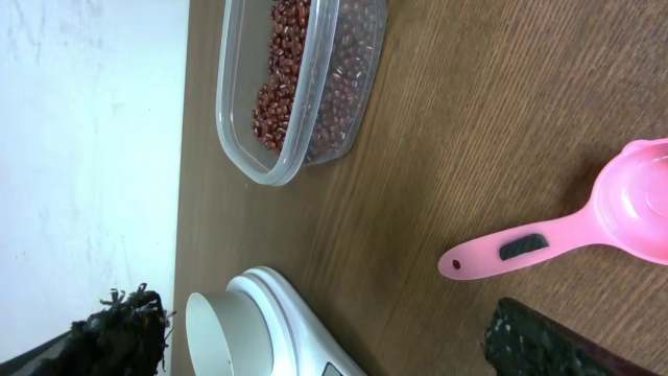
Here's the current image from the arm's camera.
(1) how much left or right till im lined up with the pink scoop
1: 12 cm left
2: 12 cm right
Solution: 2
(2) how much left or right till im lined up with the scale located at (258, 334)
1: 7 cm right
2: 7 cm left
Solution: 2
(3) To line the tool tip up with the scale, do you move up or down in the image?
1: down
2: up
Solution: 1
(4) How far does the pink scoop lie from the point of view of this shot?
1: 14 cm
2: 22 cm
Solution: 1
